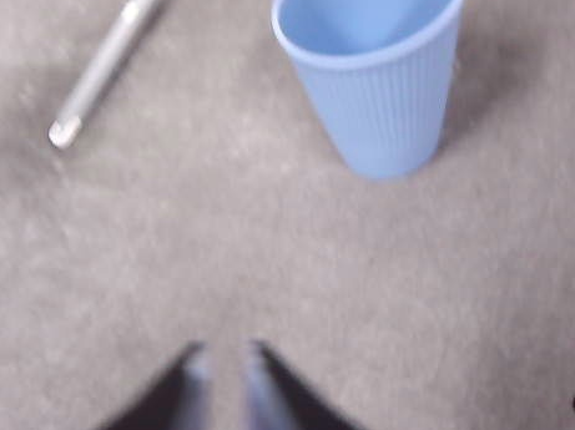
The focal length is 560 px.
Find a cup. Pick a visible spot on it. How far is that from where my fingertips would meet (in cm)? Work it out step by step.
Where the fingertips would meet: pixel (227, 354), depth ≈ 13.4 cm
Cup: pixel (381, 67), depth ≈ 23.7 cm
Forward = object depth - fingertip depth = 23.7 - 13.4 = 10.3 cm
Right of the fingertips ≈ 6.4 cm
Down from the fingertips ≈ -10.1 cm
Total distance = sqrt(forward^2 + right^2 + down^2) = sqrt(10.3^2 + 6.4^2 + (-10.1)^2) = 15.8 cm
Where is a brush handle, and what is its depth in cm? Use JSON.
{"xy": [112, 54], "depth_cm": 45.2}
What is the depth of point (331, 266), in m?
0.309
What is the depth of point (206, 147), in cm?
38.1
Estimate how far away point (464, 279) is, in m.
0.281
